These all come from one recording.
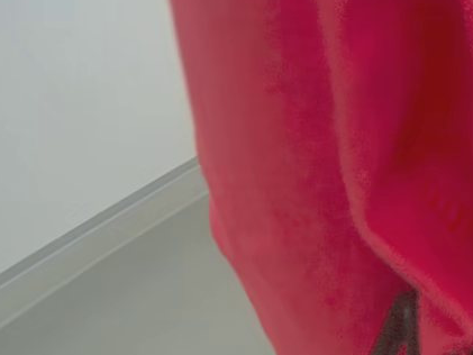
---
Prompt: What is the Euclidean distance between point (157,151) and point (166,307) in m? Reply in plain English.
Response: It's about 0.223m.

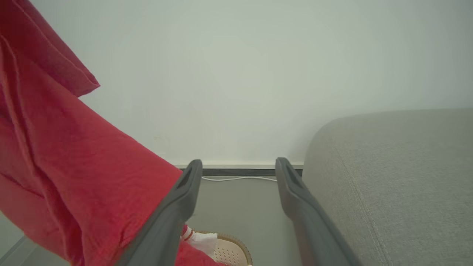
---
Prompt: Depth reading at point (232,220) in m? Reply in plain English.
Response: About 0.642m from the camera.

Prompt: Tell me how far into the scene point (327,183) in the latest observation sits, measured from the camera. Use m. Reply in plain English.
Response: About 0.340m.

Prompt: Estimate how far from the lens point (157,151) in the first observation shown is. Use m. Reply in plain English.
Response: The camera is 0.876m from point (157,151) in the first observation shown.

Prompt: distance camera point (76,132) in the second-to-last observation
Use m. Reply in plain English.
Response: It's roughly 0.813m from the lens.

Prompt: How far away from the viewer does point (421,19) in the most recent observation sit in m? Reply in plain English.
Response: I'd estimate 0.396m.

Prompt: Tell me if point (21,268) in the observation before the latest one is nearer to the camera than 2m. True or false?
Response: True.

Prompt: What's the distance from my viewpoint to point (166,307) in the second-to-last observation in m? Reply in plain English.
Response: Depth: 0.812m.

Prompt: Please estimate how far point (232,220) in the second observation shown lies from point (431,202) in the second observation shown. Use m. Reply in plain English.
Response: Best guess: 0.535m.

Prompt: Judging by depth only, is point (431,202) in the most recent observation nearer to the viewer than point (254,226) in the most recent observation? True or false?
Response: True.

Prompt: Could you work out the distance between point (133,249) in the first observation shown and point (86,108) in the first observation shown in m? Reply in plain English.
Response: Estimated: 0.221m.

